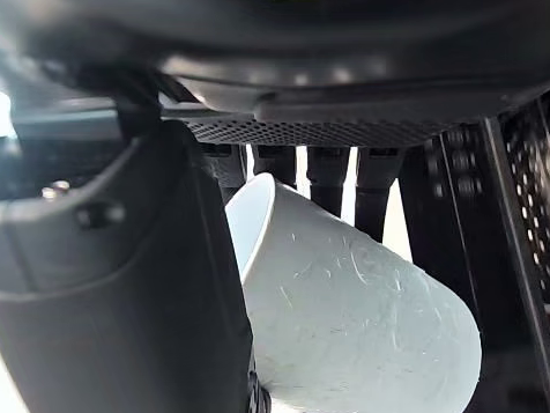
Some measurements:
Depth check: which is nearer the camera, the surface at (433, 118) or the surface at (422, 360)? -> the surface at (433, 118)
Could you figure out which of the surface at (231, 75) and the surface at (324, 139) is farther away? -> the surface at (324, 139)
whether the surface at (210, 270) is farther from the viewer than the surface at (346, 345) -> no
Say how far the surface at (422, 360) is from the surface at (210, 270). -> 94 mm
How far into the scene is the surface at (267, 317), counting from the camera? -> 100 mm
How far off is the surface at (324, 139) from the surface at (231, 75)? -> 40 mm
